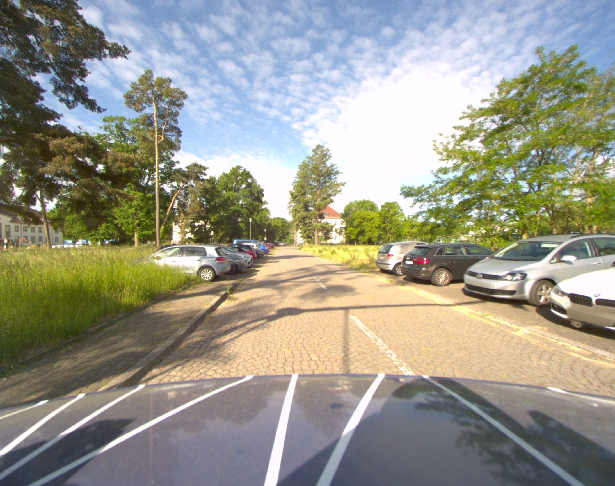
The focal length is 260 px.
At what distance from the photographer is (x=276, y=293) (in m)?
8.25

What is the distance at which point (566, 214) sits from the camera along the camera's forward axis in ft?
50.7

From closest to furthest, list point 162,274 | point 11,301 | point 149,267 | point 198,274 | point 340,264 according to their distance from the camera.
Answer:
point 11,301 < point 162,274 < point 149,267 < point 198,274 < point 340,264

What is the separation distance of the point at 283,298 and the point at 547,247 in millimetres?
6906

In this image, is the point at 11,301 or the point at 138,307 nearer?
the point at 11,301

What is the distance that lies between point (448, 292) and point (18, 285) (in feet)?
33.5

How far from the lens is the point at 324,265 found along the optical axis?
17381 millimetres

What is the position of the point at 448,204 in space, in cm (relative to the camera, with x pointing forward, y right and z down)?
(1454, 773, -210)

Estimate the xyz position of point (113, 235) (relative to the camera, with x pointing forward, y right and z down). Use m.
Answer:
(67.93, -53.64, -2.12)

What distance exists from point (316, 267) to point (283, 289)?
287 inches

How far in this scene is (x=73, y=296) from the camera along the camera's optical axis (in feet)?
14.8

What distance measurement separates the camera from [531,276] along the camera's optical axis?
597cm

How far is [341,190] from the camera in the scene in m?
70.5

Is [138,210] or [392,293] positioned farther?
[138,210]

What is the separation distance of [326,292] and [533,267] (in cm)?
519

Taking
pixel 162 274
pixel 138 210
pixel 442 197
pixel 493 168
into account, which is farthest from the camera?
pixel 138 210

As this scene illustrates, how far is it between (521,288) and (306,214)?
226 feet

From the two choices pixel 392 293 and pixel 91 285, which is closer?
pixel 91 285

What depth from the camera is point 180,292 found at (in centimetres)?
752

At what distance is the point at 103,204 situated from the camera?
447 inches

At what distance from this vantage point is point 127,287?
571 centimetres

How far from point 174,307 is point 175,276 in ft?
7.66

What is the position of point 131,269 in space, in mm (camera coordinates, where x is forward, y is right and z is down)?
(6506, -4657, 710)
